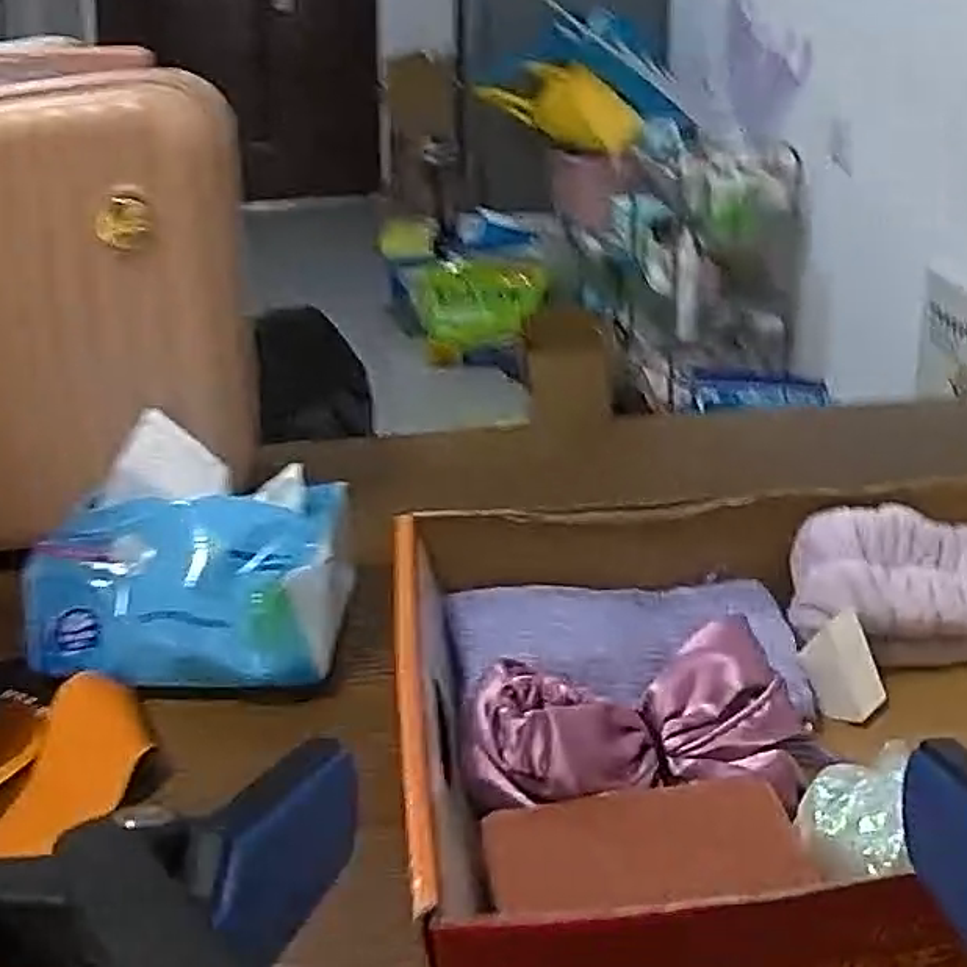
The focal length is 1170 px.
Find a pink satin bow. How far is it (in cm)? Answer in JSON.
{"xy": [712, 715], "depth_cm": 40.1}
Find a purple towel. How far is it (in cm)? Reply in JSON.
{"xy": [590, 639], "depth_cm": 45.4}
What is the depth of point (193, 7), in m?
4.235
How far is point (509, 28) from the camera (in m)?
2.963
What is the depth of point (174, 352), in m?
0.530
